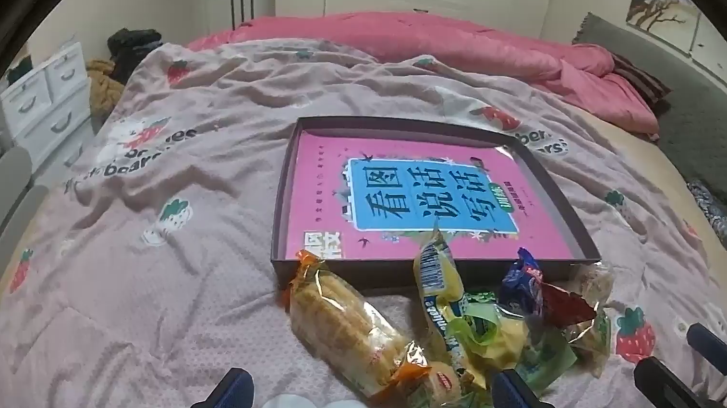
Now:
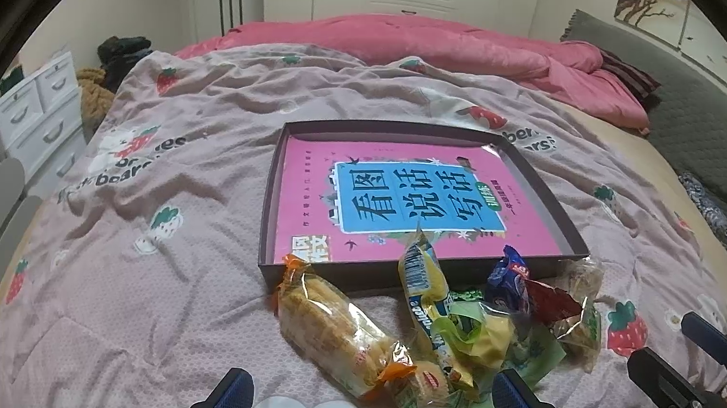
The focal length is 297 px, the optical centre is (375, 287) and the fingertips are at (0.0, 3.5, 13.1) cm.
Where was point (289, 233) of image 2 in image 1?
[302, 228]
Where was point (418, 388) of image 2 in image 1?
[431, 389]
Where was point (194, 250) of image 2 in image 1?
[204, 242]
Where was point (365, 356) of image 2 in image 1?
[379, 356]
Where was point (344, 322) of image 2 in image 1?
[358, 320]
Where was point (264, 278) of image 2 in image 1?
[276, 273]
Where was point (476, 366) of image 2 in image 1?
[489, 368]
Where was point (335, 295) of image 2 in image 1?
[350, 293]
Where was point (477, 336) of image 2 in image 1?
[492, 339]
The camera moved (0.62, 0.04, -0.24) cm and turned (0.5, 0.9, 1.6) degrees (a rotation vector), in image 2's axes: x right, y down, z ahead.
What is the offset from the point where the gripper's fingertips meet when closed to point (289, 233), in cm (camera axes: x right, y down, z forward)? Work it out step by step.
In image 1: (302, 228)
Lens distortion: small
With the camera's turn undone = (302, 228) rotated by (-0.5, -0.9, -1.6) degrees = (296, 233)
Parallax in x = 296 - 289 = 7 px, too small to triangulate
Estimated depth ≈ 24.8 cm
Right of the camera ≈ -7.5 cm
Down from the camera ≈ -4.8 cm
Offset = (right, down, depth) - fingertips = (-7.5, -4.8, 24.8) - (0.0, 3.5, 13.1) = (-7.5, -8.3, 11.7) cm
Between the fingers? no
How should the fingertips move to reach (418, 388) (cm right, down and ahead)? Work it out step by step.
In image 1: (431, 389)
Lens distortion: too large to triangulate
Estimated depth ≈ 15.5 cm
Right of the camera ≈ 2.3 cm
Down from the camera ≈ 5.5 cm
Offset = (right, down, depth) - fingertips = (2.3, 5.5, 15.5) - (0.0, 3.5, 13.1) = (2.3, 2.0, 2.4) cm
Between the fingers? no
